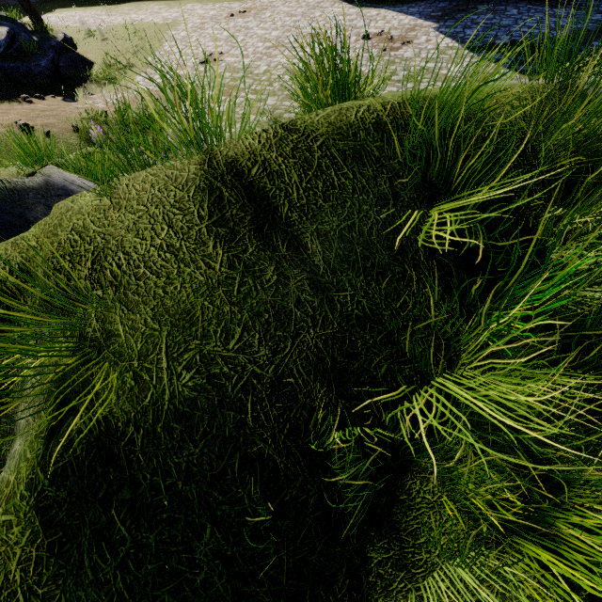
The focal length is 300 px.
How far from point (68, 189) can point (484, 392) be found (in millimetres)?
5495

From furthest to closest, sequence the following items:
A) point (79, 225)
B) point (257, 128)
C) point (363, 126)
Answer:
point (257, 128)
point (363, 126)
point (79, 225)

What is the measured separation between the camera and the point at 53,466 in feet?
4.57

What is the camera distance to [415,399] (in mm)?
1891

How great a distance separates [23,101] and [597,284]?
53.5 feet

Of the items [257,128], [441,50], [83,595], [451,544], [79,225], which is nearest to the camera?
[83,595]

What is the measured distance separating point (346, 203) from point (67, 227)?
190cm

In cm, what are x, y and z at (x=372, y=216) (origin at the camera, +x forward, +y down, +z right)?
(212, -59, 51)

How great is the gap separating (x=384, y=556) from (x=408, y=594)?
21 cm

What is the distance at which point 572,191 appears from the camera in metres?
2.71

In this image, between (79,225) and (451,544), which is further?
(79,225)

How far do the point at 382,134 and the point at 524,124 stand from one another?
153 cm

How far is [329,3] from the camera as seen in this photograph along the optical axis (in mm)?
15328

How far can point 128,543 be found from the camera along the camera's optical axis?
1391 mm

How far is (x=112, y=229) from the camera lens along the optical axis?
6.34 feet

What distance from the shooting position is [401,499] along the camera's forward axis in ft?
5.87

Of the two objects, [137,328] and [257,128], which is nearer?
[137,328]

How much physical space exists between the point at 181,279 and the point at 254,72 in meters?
13.7

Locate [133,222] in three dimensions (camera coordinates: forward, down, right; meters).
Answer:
(1.92, -0.50, -1.07)

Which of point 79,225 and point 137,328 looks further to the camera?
point 79,225

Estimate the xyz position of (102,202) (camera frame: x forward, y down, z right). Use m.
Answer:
(2.06, -0.67, -1.36)

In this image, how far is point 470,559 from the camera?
166cm

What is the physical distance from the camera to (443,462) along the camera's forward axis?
5.45 ft
